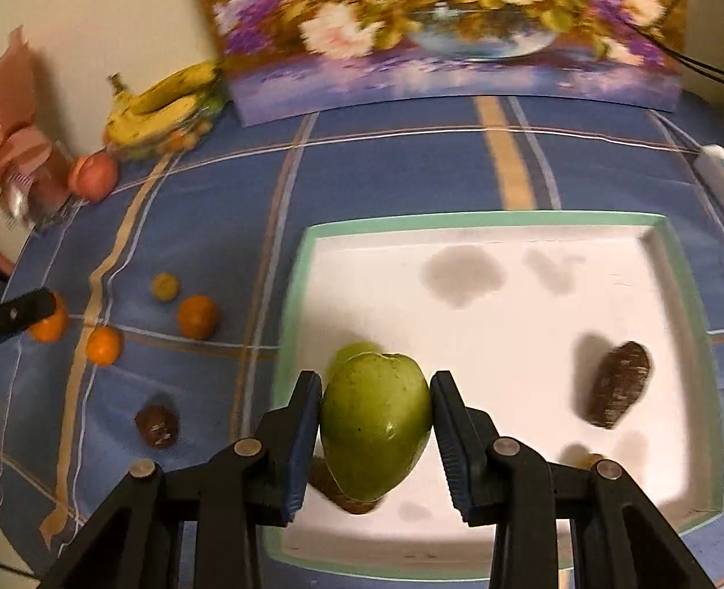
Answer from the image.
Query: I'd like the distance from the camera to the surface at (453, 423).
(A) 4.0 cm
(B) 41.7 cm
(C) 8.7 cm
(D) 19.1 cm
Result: (C) 8.7 cm
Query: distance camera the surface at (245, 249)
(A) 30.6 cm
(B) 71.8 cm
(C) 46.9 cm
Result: (A) 30.6 cm
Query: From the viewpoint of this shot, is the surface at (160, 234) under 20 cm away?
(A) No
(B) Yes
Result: (A) No
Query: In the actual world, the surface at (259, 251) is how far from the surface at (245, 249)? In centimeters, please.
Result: 1.5 cm
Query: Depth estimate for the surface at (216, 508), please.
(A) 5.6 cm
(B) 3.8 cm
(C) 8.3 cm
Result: (A) 5.6 cm
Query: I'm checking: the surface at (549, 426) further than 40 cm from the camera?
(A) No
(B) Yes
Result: (A) No
